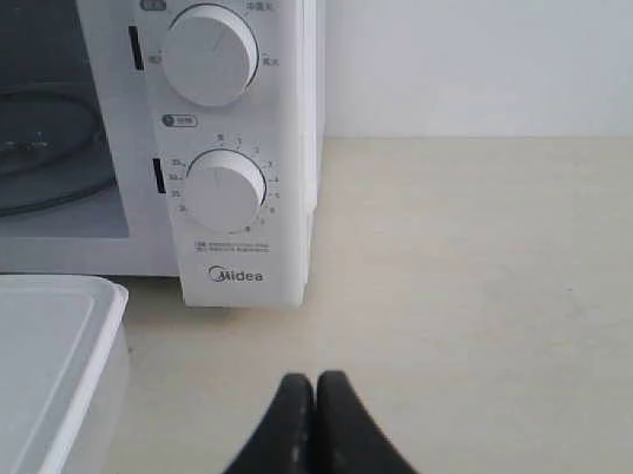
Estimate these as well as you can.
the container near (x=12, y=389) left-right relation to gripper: left
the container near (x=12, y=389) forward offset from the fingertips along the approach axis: 144 mm
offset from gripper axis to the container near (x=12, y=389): left 144 mm and down 87 mm
